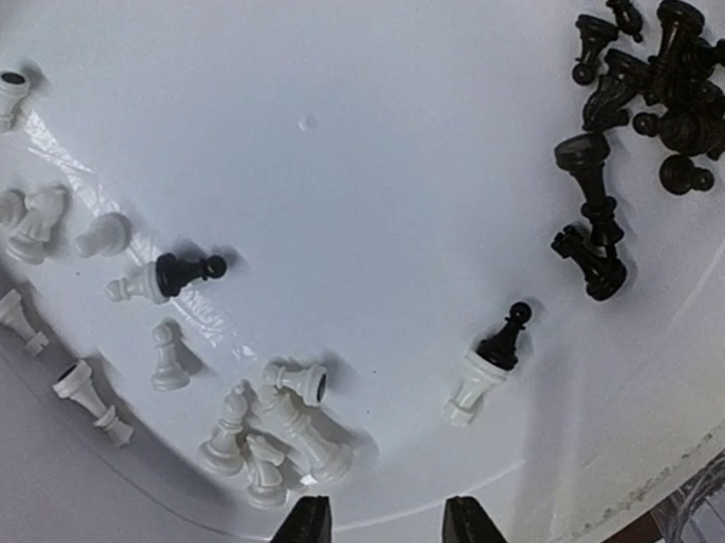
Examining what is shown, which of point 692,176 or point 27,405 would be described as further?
point 27,405

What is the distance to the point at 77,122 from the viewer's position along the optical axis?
155mm

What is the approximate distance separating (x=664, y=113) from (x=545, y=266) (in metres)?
0.074

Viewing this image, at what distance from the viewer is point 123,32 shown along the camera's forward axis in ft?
0.479

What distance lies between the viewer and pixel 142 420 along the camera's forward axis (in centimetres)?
19.0

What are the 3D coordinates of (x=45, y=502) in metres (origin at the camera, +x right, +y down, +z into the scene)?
(-0.125, 0.091, 0.148)

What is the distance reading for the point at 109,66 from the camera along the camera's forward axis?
150mm

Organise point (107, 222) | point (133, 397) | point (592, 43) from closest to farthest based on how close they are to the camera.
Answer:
point (592, 43)
point (107, 222)
point (133, 397)

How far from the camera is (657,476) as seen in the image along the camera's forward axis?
0.109 metres

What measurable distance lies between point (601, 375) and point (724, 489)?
0.078 meters

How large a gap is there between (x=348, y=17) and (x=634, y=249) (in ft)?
0.438

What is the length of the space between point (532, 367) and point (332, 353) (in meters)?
0.076

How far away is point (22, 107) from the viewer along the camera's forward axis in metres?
0.153

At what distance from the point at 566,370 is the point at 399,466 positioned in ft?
0.246

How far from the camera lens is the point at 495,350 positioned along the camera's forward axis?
17.1cm

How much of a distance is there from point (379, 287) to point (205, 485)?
0.400 feet

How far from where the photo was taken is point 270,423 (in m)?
0.184

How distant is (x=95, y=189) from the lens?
16.2 centimetres

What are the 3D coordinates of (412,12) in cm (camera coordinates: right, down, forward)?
(1.6, -8.6, 14.5)

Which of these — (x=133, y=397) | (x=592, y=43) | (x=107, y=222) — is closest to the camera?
(x=592, y=43)

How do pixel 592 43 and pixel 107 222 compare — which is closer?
pixel 592 43

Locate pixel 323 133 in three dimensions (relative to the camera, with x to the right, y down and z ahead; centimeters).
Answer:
(-1.3, -4.6, 15.7)

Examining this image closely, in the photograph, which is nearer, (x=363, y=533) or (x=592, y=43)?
(x=592, y=43)
